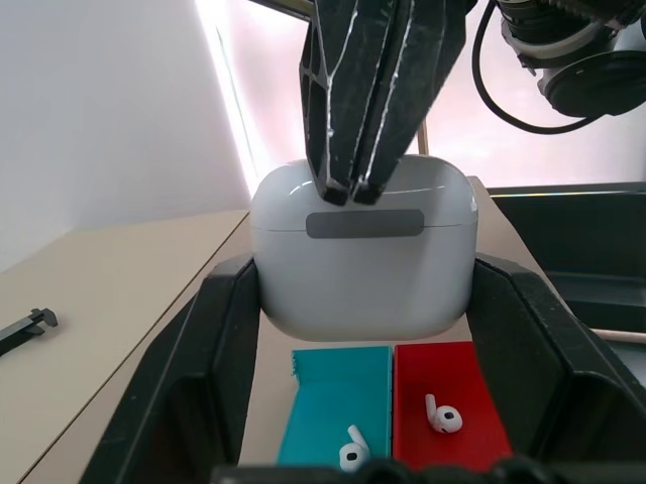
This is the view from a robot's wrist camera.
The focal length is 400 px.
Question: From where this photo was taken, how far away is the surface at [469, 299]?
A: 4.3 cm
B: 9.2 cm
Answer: B

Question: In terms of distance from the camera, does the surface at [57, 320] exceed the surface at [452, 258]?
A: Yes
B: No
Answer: A

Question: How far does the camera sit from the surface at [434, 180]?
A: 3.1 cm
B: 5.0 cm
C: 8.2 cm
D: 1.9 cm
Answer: C

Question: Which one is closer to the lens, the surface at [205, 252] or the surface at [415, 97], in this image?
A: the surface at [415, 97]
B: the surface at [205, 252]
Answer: A

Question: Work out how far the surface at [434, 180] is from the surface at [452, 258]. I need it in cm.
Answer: 1.7 cm

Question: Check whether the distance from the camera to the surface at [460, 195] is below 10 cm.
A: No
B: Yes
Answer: B

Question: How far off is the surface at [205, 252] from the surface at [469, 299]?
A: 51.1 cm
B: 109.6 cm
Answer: A

